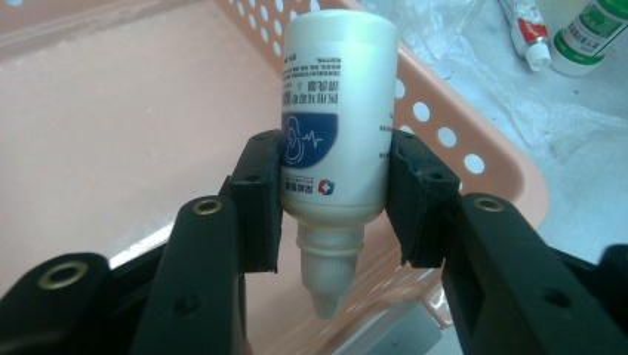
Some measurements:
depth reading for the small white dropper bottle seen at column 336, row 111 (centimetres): 8.5
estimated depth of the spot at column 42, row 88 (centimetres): 20.1
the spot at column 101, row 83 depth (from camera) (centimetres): 20.7
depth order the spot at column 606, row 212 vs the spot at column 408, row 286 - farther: spot at column 606, row 212
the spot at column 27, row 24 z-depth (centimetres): 21.4
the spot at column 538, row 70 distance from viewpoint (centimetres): 25.2
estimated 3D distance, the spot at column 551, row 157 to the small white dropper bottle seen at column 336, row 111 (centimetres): 20.5
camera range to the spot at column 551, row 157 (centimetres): 21.8
